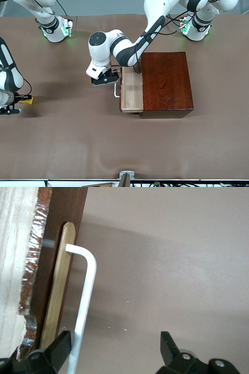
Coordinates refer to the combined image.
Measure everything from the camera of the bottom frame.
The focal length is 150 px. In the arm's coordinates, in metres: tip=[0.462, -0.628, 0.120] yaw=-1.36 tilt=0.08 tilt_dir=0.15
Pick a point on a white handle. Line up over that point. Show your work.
White handle: at (83, 304)
Where the gripper would land: (120, 313)
Gap right in the image ≈ -0.029 m
Gap up in the image ≈ 0.042 m
Image right, in the arm's axes = (cos(yaw), sin(yaw)) = (cos(-1.36), sin(-1.36)) = (0.209, -0.978)
Image up, in the arm's axes = (-sin(yaw), cos(yaw)) = (0.978, 0.209)
Move = gap right * image right + gap up * image up = -0.029 * (0.209, -0.978) + 0.042 * (0.978, 0.209) = (0.035, 0.037) m
Target = tip + move = (0.462, -0.628) + (0.035, 0.037) = (0.497, -0.591) m
Distance to move = sqrt(0.035^2 + 0.037^2) = 0.051 m
Already lined up (within 0.02 m)? 0.051 >= 0.02, so no
